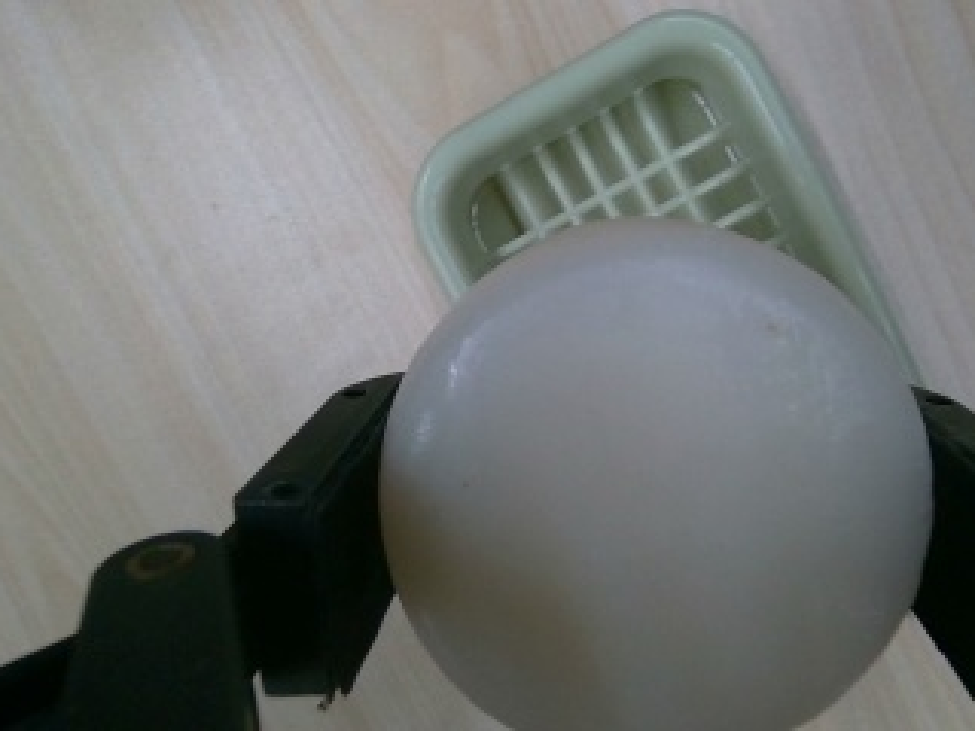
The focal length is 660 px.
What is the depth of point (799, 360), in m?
0.069
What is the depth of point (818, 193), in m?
0.142
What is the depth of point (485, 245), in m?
0.165
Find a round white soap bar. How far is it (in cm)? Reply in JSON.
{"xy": [656, 494], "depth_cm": 7.0}
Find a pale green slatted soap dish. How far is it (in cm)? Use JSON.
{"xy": [656, 132], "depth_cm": 15.2}
